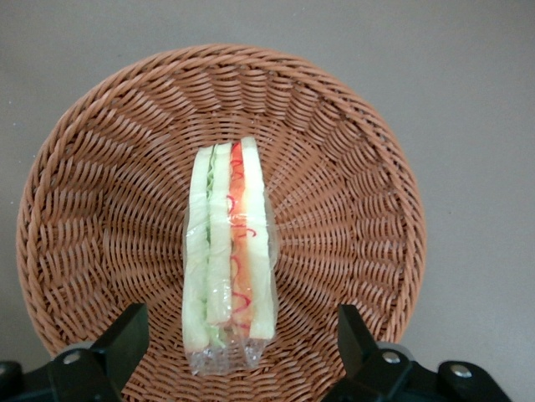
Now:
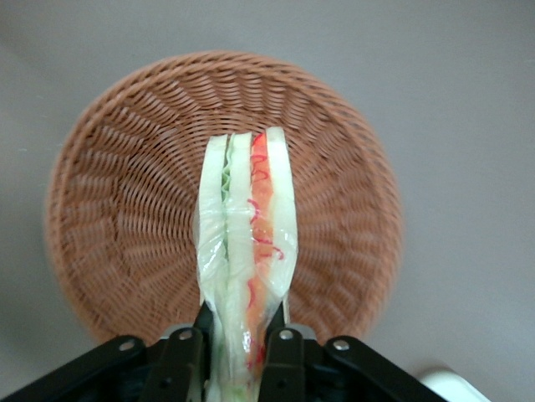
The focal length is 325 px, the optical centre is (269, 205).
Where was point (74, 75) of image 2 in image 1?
[49, 79]
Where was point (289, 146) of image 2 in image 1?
[296, 150]
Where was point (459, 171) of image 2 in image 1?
[467, 171]
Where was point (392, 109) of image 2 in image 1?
[397, 109]
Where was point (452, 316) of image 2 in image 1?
[470, 326]
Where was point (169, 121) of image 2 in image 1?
[162, 125]
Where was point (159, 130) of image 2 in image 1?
[150, 136]
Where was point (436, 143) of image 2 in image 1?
[443, 144]
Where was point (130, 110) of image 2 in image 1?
[118, 113]
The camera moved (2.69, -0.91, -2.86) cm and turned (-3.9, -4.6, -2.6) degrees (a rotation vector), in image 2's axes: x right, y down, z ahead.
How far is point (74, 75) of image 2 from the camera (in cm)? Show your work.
In image 1: (49, 79)
Lens distortion: small
Corrected for the turn = (49, 79) rotated by (3.9, 4.6, 2.6) degrees = (86, 51)
Parallax in y = 51 - 75 = -24 px
Pixels from centre = 51 - 205 = -154 px
Depth = (focal length * move down - pixels from centre * move ahead) / parallax = (325 * (-0.91) - (-154) * (-2.86)) / (-24) = (-295.75 - 440.44) / (-24) = -736.19 / (-24) = 30.7 cm
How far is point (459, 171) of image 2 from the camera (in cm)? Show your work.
In image 1: (467, 171)
Lens distortion: small
Corrected for the turn = (467, 171) rotated by (3.9, 4.6, 2.6) degrees = (509, 156)
Parallax in x = 509 - 459 = 50 px
Pixels from centre = 509 - 269 = 240 px
Depth = (focal length * move right - pixels from centre * move ahead) / parallax = (325 * 2.69 - 240 * (-2.86)) / 50 = (874.25 - (-686.4)) / 50 = 1560.65 / 50 = 31.2 cm
